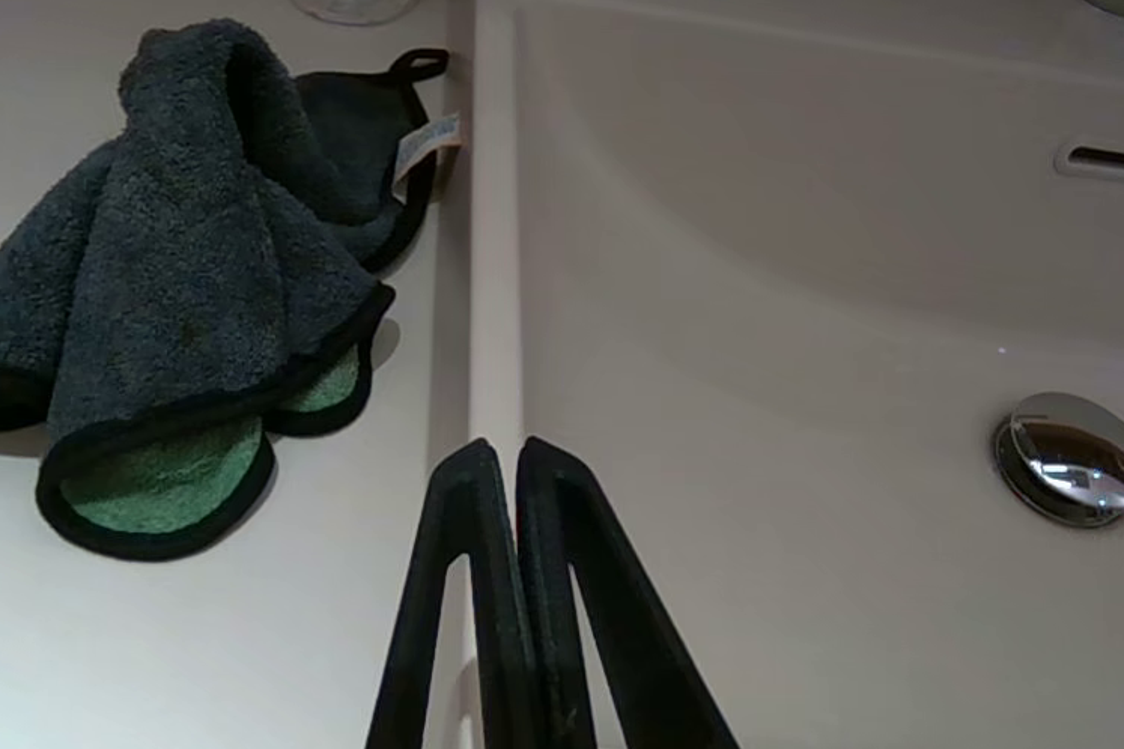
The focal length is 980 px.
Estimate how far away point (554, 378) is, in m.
0.392
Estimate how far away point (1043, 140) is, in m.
0.440
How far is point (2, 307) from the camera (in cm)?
28.6
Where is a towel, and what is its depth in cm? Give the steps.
Location: (161, 321)
Edge pixels: (79, 165), (370, 379)
Size in pixels = √((370 − 79)² + (379 − 165)²) = 361 px
Physical size ≈ 11.7 cm
Distance = focal length × physical size ÷ size in pixels = 980 × 11.7 ÷ 361 = 31.8 cm
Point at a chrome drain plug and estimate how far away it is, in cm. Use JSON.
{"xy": [1072, 456], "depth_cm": 42.7}
